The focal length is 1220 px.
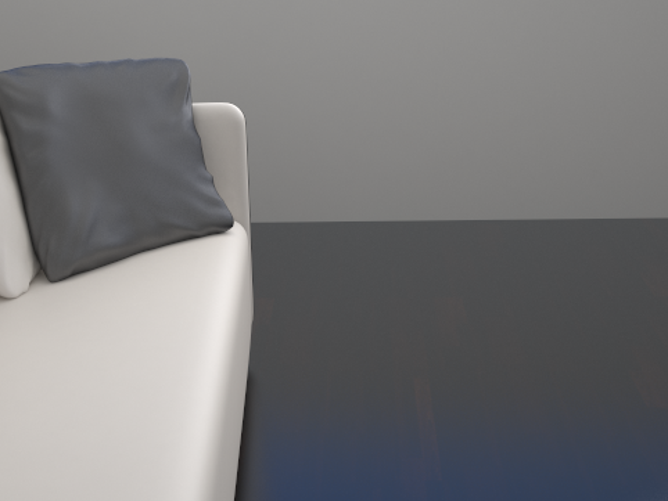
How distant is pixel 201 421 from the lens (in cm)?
202

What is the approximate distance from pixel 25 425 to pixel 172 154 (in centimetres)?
104

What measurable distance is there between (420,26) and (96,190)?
1.73 meters

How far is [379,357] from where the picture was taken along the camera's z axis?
3.22 meters

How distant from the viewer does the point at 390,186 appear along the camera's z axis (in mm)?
4314

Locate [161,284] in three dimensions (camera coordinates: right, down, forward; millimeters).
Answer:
(-363, 71, 2611)

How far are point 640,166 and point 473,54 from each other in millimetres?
682

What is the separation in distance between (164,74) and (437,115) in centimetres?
148

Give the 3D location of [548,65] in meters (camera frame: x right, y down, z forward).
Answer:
(0.73, -0.62, 4.17)

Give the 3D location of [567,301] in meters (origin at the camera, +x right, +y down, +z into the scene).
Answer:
(0.65, 0.13, 3.59)

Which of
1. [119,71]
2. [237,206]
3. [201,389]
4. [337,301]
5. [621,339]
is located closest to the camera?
[201,389]

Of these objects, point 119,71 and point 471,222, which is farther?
point 471,222

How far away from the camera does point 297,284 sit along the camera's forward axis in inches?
148

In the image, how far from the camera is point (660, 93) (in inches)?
165

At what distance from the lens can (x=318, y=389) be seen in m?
3.04

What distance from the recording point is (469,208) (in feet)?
14.2

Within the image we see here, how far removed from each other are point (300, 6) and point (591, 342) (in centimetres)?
154

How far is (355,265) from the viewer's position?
3.91 metres

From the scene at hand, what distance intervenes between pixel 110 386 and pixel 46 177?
731 millimetres

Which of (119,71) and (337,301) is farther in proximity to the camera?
(337,301)

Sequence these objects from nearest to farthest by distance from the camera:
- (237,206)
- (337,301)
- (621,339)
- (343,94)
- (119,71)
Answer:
(119,71) → (237,206) → (621,339) → (337,301) → (343,94)

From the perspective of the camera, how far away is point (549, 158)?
427cm

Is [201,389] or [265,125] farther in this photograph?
[265,125]
